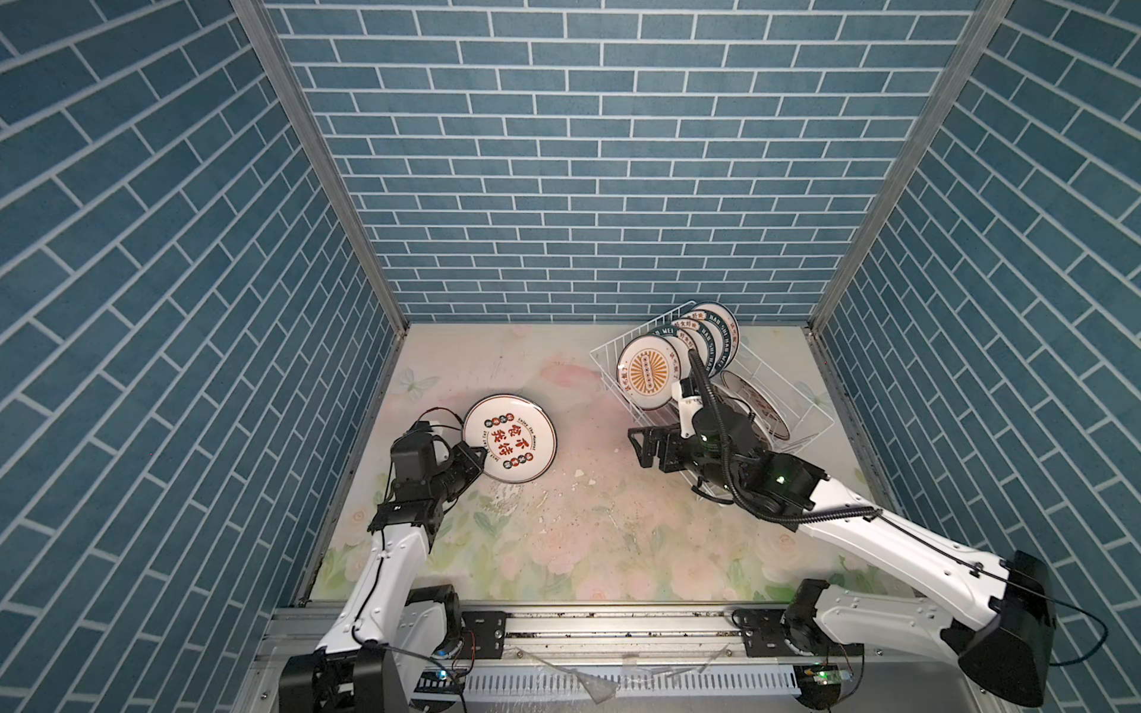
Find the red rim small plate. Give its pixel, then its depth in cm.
(733, 324), 103.0 cm
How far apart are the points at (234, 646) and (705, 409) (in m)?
0.818
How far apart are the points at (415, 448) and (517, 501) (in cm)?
32.8
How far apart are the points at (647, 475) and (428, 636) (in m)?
0.512
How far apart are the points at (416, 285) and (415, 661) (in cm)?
88.8
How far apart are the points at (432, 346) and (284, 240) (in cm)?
45.2
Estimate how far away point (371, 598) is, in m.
0.473
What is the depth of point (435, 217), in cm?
101.0
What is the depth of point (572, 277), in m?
1.145
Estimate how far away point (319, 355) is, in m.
0.901
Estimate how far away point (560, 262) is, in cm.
111.2
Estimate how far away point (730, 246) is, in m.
1.075
